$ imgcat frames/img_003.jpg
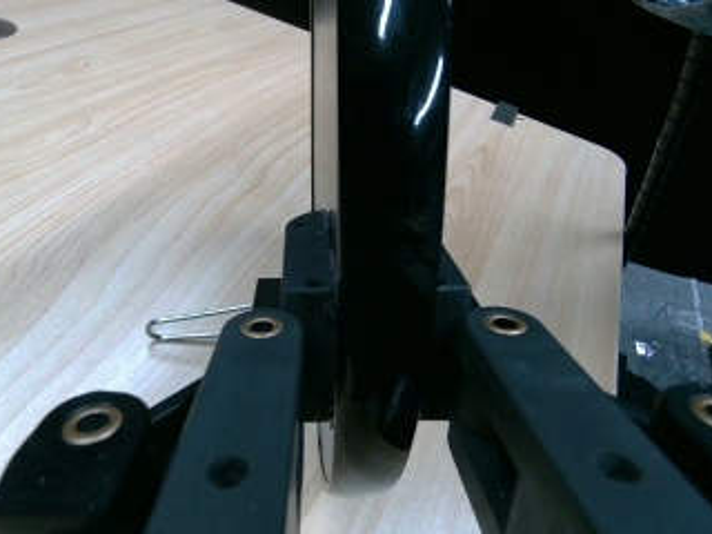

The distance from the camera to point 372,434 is 3 inches.
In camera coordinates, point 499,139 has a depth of 17 inches.
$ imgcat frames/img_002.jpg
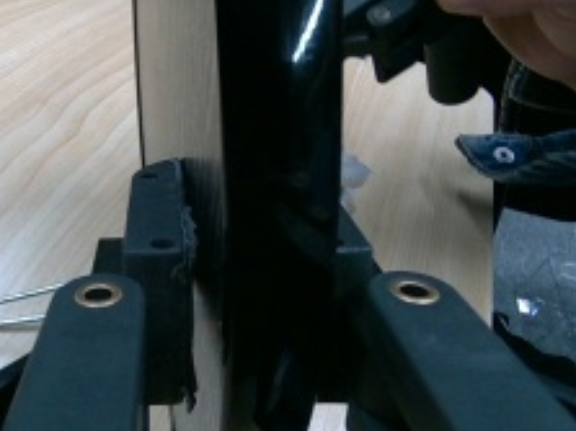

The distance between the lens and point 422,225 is 13 inches.
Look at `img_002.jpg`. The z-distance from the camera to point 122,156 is 11 inches.
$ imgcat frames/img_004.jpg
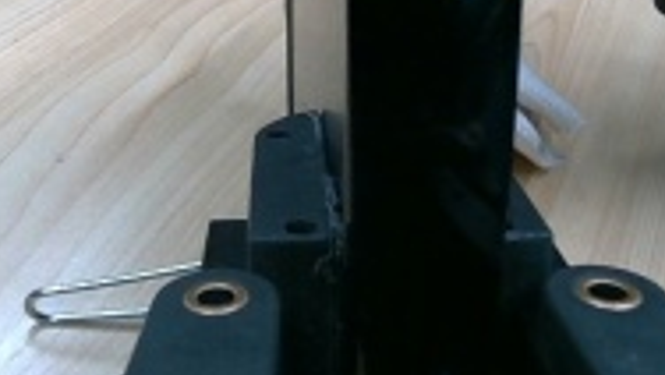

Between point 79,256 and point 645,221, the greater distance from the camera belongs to point 645,221.
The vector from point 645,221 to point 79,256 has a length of 8 inches.
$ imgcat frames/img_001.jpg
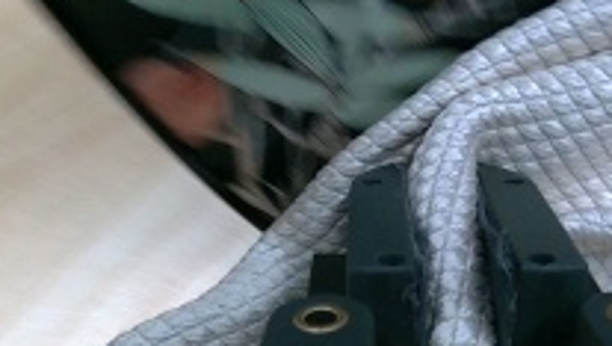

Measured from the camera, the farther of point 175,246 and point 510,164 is point 175,246.
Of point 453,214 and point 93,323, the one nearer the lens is point 453,214.
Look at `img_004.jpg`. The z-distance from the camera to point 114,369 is 8 inches.
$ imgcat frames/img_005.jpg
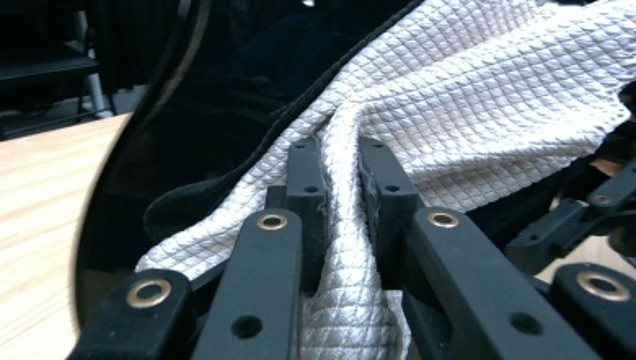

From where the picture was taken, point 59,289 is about 9 inches away.
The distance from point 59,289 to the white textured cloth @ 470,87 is 11 inches.
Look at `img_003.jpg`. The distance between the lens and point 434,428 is 8 inches.
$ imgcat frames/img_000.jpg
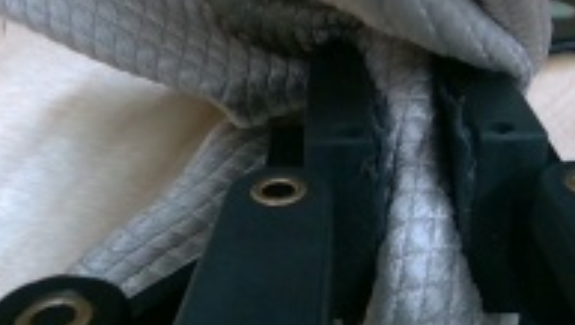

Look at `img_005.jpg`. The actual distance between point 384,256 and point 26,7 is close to 63 inches.
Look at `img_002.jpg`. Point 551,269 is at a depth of 54 inches.
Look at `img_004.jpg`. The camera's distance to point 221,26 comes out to 13 inches.
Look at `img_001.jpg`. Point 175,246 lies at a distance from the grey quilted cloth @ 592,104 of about 3 inches.
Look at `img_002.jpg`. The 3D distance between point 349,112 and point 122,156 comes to 7 inches.
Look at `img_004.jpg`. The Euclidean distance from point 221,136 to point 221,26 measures 3 inches.
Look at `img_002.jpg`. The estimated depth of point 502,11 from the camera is 8 inches.
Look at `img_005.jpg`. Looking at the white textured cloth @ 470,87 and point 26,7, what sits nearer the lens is the white textured cloth @ 470,87.
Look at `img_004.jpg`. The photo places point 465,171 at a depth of 3 inches.
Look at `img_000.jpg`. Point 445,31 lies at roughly 4 inches from the camera.
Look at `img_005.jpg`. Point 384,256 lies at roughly 3 inches from the camera.
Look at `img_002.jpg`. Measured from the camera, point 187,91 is 4 inches away.
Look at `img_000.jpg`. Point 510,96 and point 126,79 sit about 3 inches from each other.
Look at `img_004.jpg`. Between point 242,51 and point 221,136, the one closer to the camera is point 221,136.
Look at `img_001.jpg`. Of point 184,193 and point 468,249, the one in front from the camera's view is point 468,249.
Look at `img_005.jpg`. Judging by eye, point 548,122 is 5 inches from the camera.
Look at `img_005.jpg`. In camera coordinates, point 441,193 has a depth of 5 inches.
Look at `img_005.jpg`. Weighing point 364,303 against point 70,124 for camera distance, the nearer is point 364,303.
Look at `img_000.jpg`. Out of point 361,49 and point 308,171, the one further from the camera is point 361,49.
